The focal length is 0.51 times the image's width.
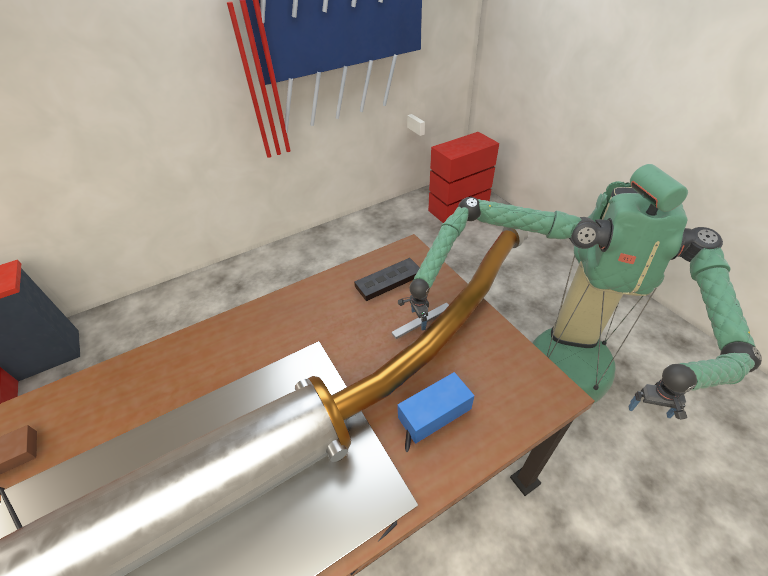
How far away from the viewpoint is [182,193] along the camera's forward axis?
320.5 centimetres

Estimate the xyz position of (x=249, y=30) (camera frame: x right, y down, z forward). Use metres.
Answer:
(-0.853, -1.634, 2.566)

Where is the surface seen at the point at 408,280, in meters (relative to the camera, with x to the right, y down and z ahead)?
(0.134, -0.041, 2.207)

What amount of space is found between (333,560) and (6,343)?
2782 millimetres

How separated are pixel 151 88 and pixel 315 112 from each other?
3.623 ft

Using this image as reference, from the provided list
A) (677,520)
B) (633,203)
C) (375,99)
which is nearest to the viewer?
(633,203)

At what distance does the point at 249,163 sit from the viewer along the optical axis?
3338mm

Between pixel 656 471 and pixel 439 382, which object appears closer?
pixel 439 382

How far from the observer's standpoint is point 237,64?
2.863 meters

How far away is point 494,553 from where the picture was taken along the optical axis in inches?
81.17

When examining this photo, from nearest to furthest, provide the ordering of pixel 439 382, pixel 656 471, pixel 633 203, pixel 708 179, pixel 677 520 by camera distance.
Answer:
pixel 439 382
pixel 633 203
pixel 677 520
pixel 656 471
pixel 708 179

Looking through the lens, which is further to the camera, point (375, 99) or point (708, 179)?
point (375, 99)

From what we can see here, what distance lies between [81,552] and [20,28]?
2.678m

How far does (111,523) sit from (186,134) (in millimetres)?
2620

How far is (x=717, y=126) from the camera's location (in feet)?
7.927

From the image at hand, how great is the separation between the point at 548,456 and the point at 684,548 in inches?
34.12

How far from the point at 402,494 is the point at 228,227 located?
2.884m

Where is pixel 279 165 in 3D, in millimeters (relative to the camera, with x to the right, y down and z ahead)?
(-901, -1056, 3485)

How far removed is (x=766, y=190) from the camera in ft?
7.654

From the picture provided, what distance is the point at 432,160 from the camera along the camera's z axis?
3764 millimetres

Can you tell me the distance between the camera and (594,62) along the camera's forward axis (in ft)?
9.514

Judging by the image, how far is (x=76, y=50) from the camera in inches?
94.09

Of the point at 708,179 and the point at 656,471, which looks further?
the point at 708,179
